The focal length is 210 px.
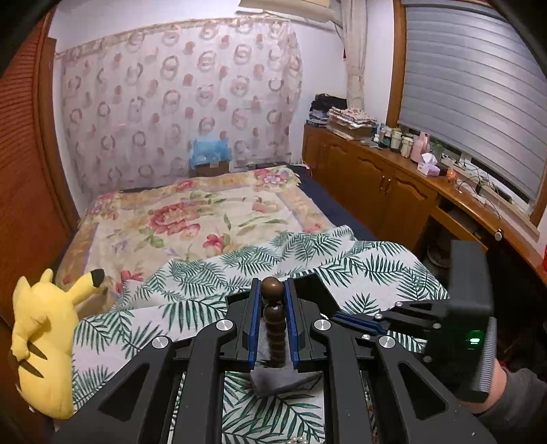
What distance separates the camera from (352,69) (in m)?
1.457

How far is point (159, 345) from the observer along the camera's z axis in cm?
6.1

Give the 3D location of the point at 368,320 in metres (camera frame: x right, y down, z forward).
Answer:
(0.093, 0.086, 0.179)

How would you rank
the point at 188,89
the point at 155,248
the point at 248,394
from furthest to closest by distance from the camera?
the point at 188,89, the point at 155,248, the point at 248,394

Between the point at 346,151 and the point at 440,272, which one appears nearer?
the point at 440,272

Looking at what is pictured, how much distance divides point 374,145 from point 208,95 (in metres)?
1.475

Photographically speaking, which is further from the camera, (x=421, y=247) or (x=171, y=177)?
(x=171, y=177)

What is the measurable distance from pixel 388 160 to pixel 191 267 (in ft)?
4.380

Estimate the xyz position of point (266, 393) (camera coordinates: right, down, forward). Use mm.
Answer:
(-7, 154, 159)

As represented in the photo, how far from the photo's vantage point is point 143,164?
5.244 ft

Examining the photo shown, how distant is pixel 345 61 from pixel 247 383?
2.460m

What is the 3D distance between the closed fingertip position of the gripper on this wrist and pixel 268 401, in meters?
0.177

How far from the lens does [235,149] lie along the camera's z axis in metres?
1.889

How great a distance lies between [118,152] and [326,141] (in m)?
1.930

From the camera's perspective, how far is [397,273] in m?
0.361

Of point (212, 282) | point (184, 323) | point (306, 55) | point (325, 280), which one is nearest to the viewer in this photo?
point (184, 323)

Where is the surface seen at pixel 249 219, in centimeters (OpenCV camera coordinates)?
(-11.3, -6.0, 97.3)

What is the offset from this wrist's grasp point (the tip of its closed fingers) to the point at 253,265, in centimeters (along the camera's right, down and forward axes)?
(-6.7, 7.7, 57.7)

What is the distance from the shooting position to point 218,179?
1262 millimetres

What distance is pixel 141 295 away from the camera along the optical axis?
0.504 metres

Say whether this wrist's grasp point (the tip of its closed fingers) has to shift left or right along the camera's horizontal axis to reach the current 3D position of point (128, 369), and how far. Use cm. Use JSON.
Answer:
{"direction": "left", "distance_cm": 5.0}

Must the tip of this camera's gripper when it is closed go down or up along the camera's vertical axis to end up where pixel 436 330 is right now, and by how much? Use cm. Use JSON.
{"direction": "down", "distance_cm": 5.3}

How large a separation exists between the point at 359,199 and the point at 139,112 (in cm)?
200.4

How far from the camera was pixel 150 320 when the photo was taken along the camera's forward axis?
0.258 metres

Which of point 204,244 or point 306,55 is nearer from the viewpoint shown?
point 204,244

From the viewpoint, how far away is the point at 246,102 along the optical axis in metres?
1.660

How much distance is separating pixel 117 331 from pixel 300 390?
10.88 inches
